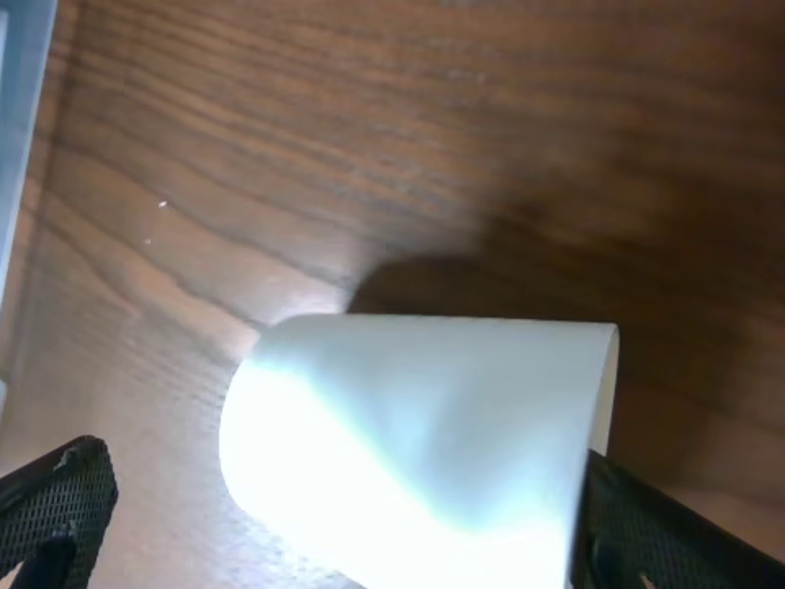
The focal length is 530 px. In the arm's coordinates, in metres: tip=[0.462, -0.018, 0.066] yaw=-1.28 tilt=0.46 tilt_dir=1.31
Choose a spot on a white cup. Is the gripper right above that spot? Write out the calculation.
White cup: at (416, 424)
Where the gripper would land: (350, 458)
Offset right in the picture ≈ 0.012 m
Offset up in the picture ≈ 0.008 m
Picture right, in the arm's axes = (cos(yaw), sin(yaw)) = (cos(-1.28), sin(-1.28)) = (0.287, -0.958)
Picture up, in the arm's axes = (-sin(yaw), cos(yaw)) = (0.958, 0.287)
Move = offset right × picture right + offset up × picture up = 0.012 × (0.287, -0.958) + 0.008 × (0.958, 0.287) = (0.011, -0.009) m
Goal = tip + move = (0.462, -0.018) + (0.011, -0.009) = (0.473, -0.027) m
Distance to move = √(0.011² + (-0.009)²) = 0.014 m
Lined up (within 0.02 m)? 0.014 < 0.02, so yes
